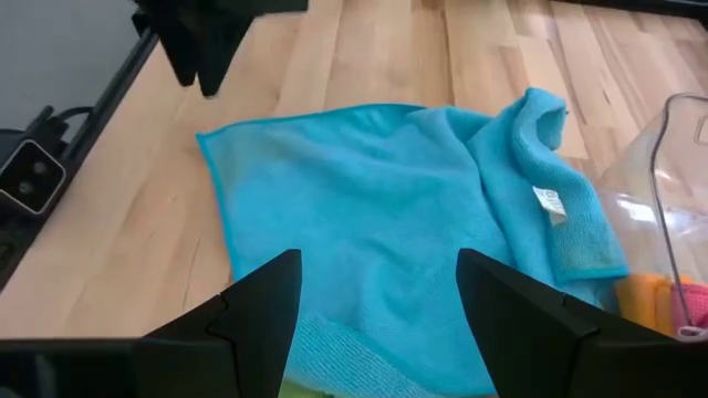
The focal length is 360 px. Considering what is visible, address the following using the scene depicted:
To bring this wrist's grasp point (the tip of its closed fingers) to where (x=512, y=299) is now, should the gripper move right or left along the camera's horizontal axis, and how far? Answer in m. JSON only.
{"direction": "right", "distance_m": 0.024}

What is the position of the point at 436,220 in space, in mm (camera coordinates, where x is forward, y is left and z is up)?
(271, -65, -15)

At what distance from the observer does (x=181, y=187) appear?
0.983ft

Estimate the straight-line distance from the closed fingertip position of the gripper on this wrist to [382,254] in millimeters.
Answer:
156

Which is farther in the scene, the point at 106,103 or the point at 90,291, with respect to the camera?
the point at 106,103

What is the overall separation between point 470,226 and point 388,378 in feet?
0.399

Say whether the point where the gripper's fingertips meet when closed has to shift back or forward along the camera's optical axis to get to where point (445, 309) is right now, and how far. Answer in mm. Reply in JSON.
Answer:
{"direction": "forward", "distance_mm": 129}

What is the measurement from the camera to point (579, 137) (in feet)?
1.218

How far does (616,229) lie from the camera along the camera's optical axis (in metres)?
0.312

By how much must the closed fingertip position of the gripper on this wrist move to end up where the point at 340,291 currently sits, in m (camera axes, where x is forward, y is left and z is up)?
(0.141, 0.018, -0.045)

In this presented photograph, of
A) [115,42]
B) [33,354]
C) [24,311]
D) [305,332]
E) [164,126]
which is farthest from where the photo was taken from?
[115,42]

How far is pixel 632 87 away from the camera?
0.425 m

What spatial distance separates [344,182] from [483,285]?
218mm

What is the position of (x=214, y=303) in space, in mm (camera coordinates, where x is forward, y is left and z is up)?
(69, 27, -20)

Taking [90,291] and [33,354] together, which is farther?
[90,291]

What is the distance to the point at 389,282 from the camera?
0.251 meters

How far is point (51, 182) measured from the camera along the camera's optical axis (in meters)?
0.271

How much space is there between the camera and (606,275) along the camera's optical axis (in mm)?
234

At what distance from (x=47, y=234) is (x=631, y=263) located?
1.530ft

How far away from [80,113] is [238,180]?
0.535 ft

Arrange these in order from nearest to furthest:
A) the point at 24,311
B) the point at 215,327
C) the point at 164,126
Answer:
1. the point at 215,327
2. the point at 24,311
3. the point at 164,126

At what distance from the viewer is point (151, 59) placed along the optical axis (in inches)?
14.98

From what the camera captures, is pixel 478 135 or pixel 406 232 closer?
pixel 406 232

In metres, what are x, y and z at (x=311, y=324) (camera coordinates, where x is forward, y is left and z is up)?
(0.218, 0.024, -0.075)

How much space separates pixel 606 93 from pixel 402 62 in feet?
0.803

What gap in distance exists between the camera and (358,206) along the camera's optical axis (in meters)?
0.290

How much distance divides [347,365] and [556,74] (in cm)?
41.4
